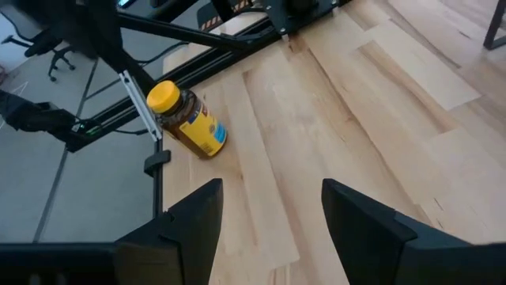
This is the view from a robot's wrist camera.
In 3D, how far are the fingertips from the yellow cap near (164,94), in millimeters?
288 mm
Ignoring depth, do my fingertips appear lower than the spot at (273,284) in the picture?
no
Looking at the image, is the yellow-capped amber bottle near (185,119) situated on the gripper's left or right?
left
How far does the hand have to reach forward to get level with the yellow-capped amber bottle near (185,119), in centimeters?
25.8 cm
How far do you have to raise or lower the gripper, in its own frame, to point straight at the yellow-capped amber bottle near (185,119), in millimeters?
down: 39 mm
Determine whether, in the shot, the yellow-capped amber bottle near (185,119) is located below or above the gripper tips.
above
